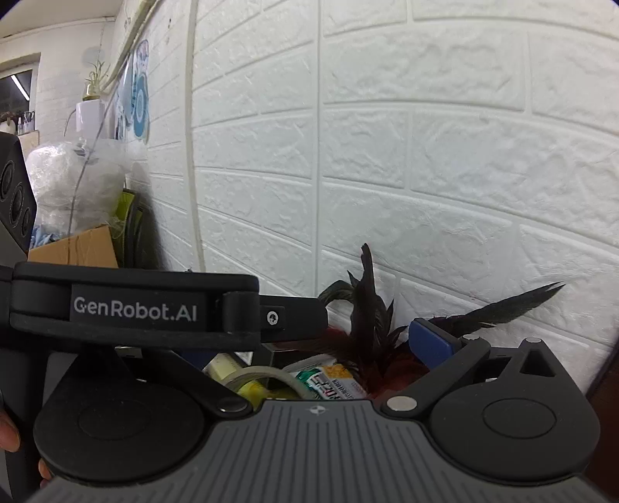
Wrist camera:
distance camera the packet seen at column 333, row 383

25.7 cm

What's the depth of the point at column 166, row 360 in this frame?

7.2 cm

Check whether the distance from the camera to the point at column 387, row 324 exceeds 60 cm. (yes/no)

no

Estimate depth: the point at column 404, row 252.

25.4 cm

